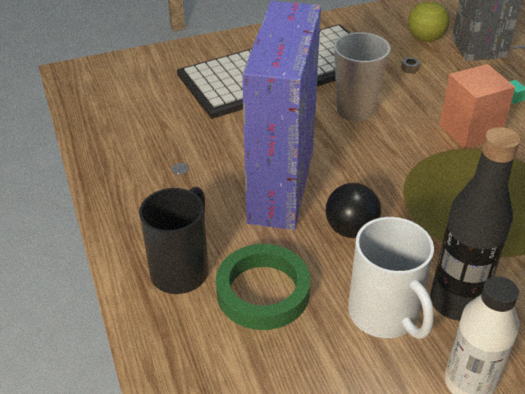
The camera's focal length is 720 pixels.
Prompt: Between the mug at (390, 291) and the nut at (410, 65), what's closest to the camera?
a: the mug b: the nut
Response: a

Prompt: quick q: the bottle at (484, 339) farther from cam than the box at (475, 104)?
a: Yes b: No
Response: b

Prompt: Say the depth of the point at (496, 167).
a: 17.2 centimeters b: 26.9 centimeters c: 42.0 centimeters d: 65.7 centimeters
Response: d

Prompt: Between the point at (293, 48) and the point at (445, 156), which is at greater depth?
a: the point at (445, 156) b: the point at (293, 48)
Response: a

